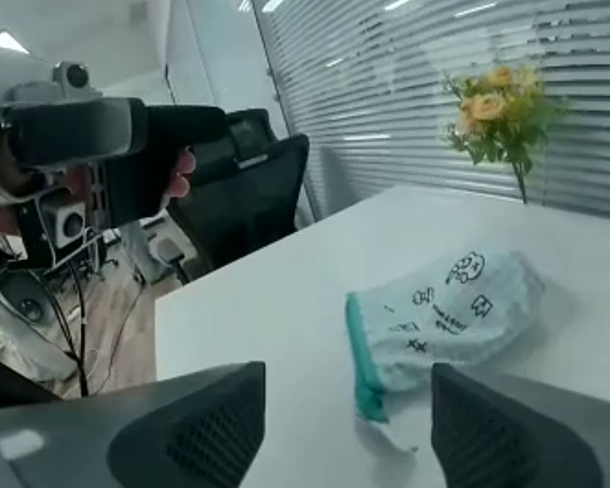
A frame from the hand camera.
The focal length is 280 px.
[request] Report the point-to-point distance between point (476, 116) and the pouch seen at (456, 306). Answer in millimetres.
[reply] 262
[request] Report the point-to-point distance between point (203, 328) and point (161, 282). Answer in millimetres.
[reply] 2669
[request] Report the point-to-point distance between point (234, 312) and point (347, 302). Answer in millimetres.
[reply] 179
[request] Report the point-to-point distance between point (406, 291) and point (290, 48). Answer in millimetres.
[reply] 982
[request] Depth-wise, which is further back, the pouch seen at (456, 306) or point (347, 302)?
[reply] point (347, 302)
